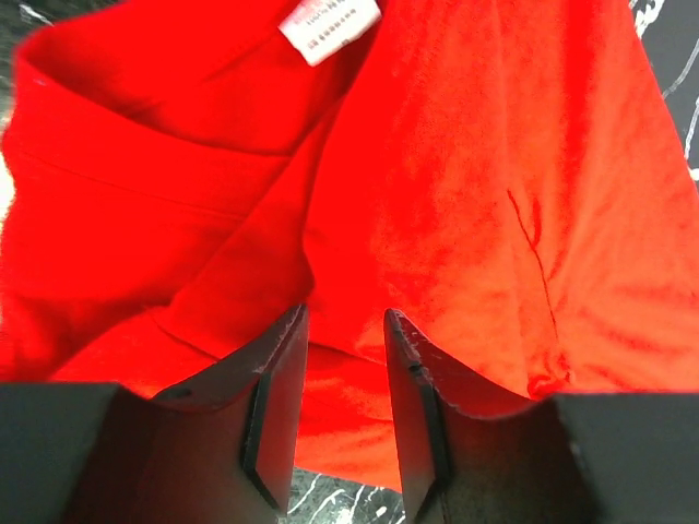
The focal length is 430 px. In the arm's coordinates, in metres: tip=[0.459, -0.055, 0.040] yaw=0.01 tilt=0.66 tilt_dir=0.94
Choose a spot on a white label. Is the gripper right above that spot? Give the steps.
White label: pixel (321, 26)
Spot straight below the gripper: (330, 305)
Offset right in the picture ≈ -0.002 m
Offset up in the picture ≈ 0.094 m
Picture right, in the arm's axes = (cos(yaw), sin(yaw)) = (cos(0.01), sin(0.01)) = (1.000, 0.010)
Picture up, in the arm's axes = (-sin(yaw), cos(yaw)) = (-0.010, 1.000)
Move = offset right × picture right + offset up × picture up = -0.002 × (1.000, 0.010) + 0.094 × (-0.010, 1.000) = (-0.003, 0.094) m
Target = tip + move = (0.459, -0.055) + (-0.003, 0.094) = (0.456, 0.039) m
Distance to move = √((-0.003)² + 0.094²) = 0.094 m
Lined up (within 0.02 m)? 0.094 ≥ 0.02, so no
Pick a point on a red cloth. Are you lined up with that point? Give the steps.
Red cloth: pixel (474, 171)
Spot straight below the gripper: (330, 305)
Offset right in the picture ≈ 0.060 m
Offset up in the picture ≈ 0.048 m
Picture right, in the arm's axes = (cos(yaw), sin(yaw)) = (cos(0.01), sin(0.01)) = (1.000, 0.010)
Picture up, in the arm's axes = (-sin(yaw), cos(yaw)) = (-0.010, 1.000)
Move = offset right × picture right + offset up × picture up = 0.060 × (1.000, 0.010) + 0.048 × (-0.010, 1.000) = (0.060, 0.049) m
Target = tip + move = (0.459, -0.055) + (0.060, 0.049) = (0.519, -0.006) m
Distance to move = √(0.060² + 0.049²) = 0.077 m
Lined up (within 0.02 m)? 0.077 ≥ 0.02, so no
